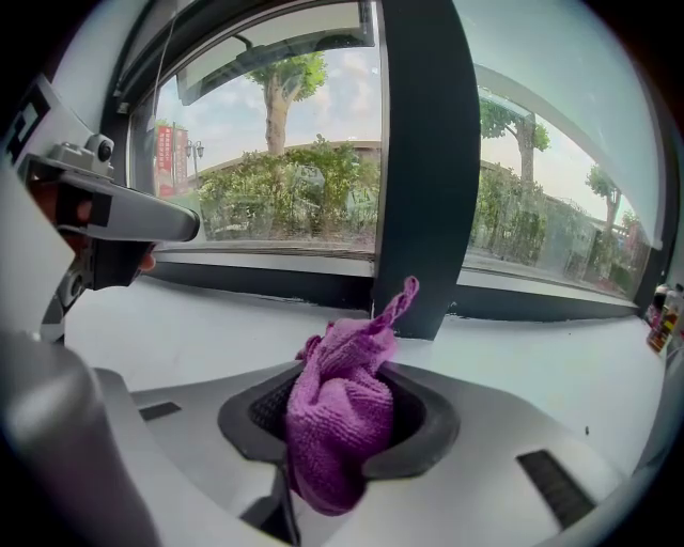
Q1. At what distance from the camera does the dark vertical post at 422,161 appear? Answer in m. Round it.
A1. 0.10 m

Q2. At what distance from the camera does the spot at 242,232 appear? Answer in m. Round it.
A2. 0.30 m

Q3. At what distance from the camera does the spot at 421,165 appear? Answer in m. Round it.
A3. 0.10 m

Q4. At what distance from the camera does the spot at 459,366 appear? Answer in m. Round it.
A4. 0.13 m

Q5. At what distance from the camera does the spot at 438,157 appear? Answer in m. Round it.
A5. 0.09 m

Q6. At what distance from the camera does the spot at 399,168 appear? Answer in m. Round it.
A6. 0.10 m

